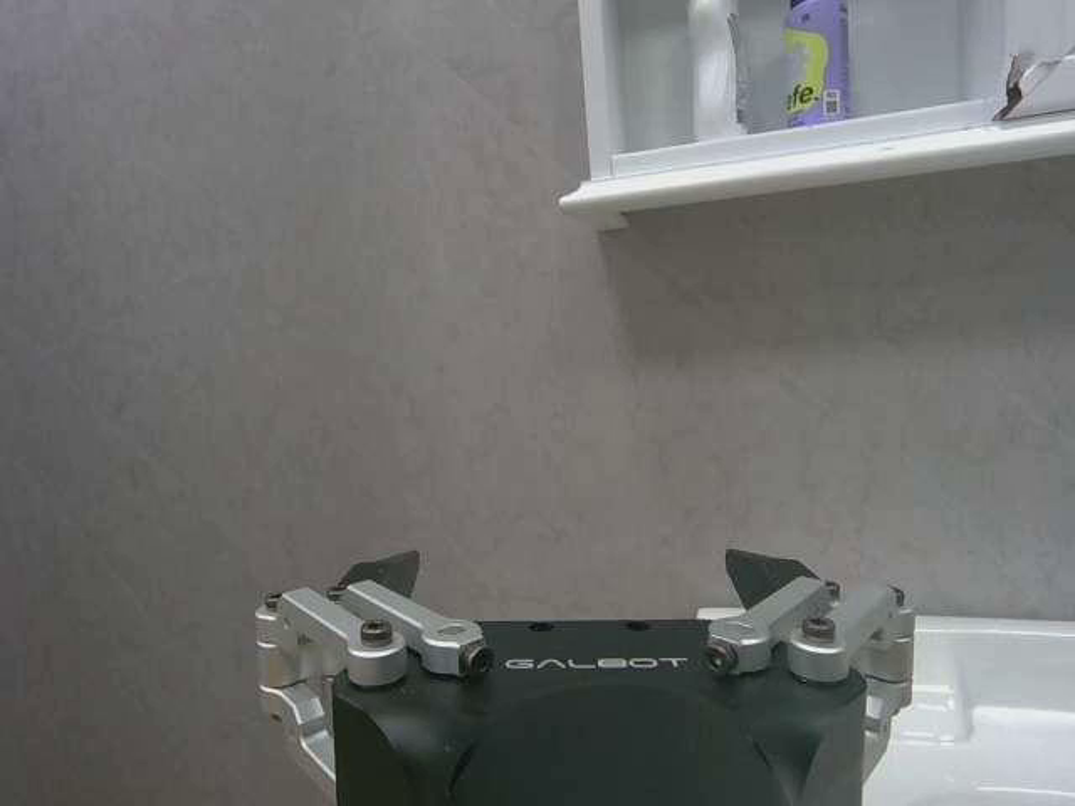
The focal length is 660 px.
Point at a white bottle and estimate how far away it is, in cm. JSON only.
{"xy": [726, 113], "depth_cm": 50.2}
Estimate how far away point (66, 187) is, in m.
0.805
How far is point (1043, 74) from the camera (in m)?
0.410
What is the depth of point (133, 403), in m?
0.824
